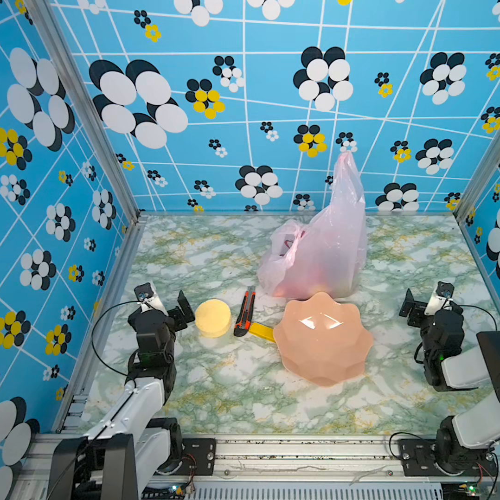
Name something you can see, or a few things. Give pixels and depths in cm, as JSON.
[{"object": "pink plastic bag", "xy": [322, 254], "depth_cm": 90.1}, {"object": "pink scalloped fruit plate", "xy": [321, 339], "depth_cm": 92.7}, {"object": "yellow flat piece", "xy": [259, 330], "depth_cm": 93.8}]
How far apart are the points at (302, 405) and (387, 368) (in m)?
0.243
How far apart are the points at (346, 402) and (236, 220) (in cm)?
68.0
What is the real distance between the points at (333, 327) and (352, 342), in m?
0.064
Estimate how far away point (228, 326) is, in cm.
94.4
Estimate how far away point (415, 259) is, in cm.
109.9
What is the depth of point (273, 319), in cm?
96.9
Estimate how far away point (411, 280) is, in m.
1.051
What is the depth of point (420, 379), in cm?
86.1
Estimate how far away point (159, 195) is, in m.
1.216
